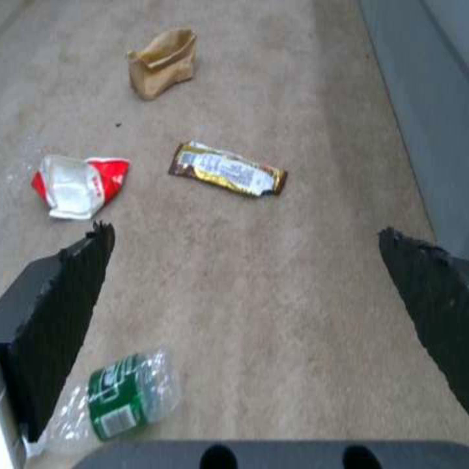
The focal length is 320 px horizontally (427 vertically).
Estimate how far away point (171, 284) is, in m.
0.46
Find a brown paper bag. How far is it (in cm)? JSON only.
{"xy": [164, 64], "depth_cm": 71.9}
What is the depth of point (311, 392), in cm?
37.2
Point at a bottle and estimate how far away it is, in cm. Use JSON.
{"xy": [131, 393], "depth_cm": 31.8}
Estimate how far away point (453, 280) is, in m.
0.09
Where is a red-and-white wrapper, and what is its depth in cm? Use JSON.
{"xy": [75, 187], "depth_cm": 53.4}
